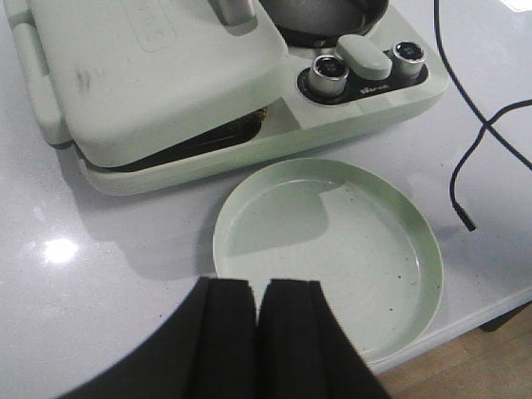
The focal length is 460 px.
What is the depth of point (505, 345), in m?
1.18
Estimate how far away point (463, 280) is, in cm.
39.3
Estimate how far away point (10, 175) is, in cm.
40.3
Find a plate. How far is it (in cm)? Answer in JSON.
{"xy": [307, 218], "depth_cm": 40.5}
